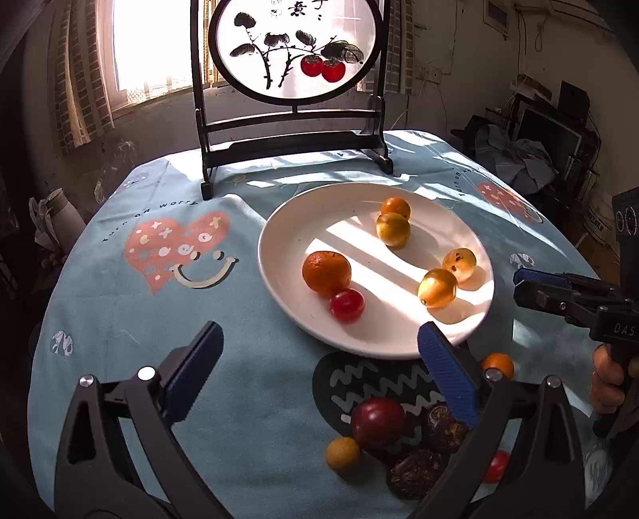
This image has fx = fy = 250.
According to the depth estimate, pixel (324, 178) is 40.7 centimeters from the camera.
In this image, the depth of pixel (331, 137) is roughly 45.2 centimeters.
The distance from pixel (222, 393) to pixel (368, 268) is 18.8 centimeters.
